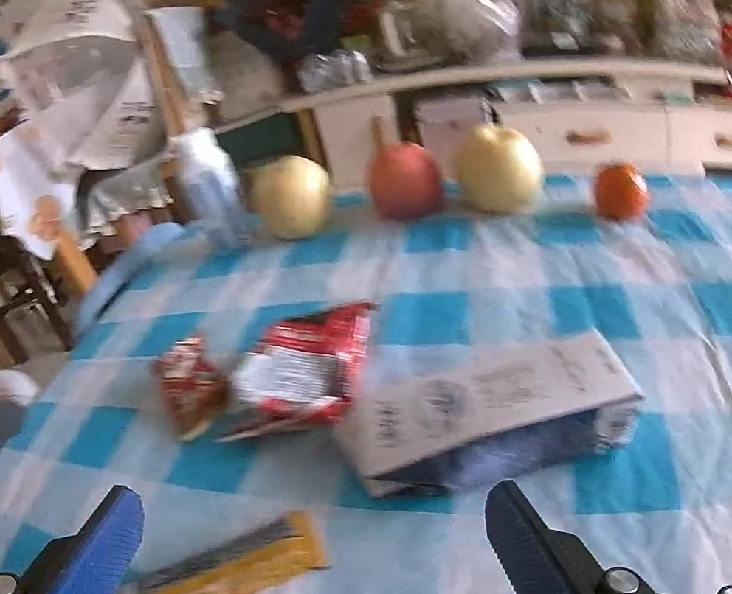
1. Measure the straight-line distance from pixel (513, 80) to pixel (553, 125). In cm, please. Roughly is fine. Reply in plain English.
From pixel (513, 80) to pixel (553, 125) it is 18 centimetres.
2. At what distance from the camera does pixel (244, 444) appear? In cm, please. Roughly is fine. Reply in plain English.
Relative to the camera, pixel (244, 444) sits at a depth of 24 centimetres.
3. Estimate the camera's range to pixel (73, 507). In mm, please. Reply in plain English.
The range from the camera to pixel (73, 507) is 223 millimetres.
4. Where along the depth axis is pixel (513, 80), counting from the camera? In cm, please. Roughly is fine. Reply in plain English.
Pixel (513, 80) sits 123 centimetres from the camera.
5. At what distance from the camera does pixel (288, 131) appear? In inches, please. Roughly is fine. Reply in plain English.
The camera is separated from pixel (288, 131) by 57 inches.
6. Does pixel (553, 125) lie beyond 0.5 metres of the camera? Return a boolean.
True
